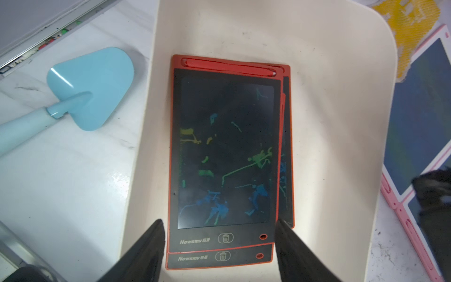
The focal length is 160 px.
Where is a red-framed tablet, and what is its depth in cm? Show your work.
Pixel: (229, 96)
Endpoints: (170, 155), (280, 158)
Apparent span = sqrt((280 - 170)^2 + (158 - 155)^2) = 110 px
Actual span: about 14.1 cm
Depth = focal length * actual span / apparent span = 160 * 14.1 / 110 = 20.5 cm
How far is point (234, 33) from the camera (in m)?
0.208
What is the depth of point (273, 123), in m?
0.210
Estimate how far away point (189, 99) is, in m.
0.191
